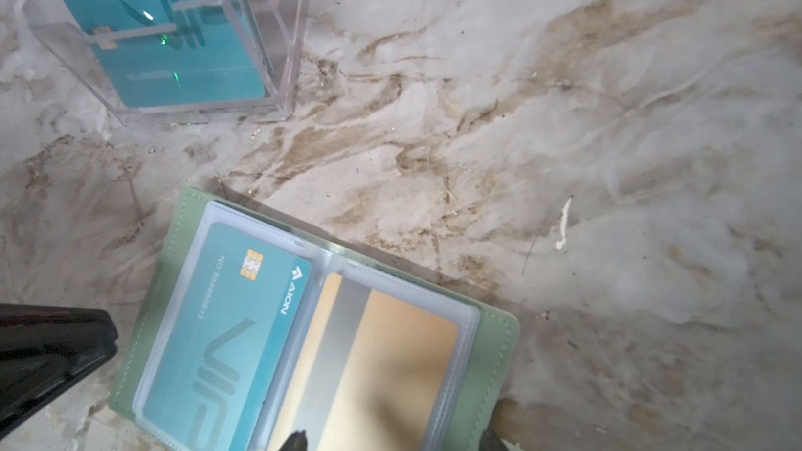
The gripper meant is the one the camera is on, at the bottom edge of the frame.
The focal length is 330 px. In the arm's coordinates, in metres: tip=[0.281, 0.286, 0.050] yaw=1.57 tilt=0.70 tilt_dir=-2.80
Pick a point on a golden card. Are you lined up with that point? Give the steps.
Golden card: pixel (403, 357)
Going straight down, the gripper lands at: (407, 426)
Offset right in the picture ≈ -0.001 m
Offset up in the picture ≈ 0.022 m
Picture right, in the arm's axes = (cos(yaw), sin(yaw)) = (cos(1.57), sin(1.57)) = (0.001, 1.000)
Picture up, in the arm's axes = (-sin(yaw), cos(yaw)) = (-1.000, 0.001)
Move = offset right · picture right + offset up · picture up = -0.001 · (0.001, 1.000) + 0.022 · (-1.000, 0.001) = (-0.022, -0.001) m
Target = tip + move = (0.281, 0.286) + (-0.022, -0.001) = (0.259, 0.285) m
Length of the move = √((-0.022)² + (-0.001)²) = 0.022 m
Lined up (within 0.02 m)? 0.022 ≥ 0.02, so no
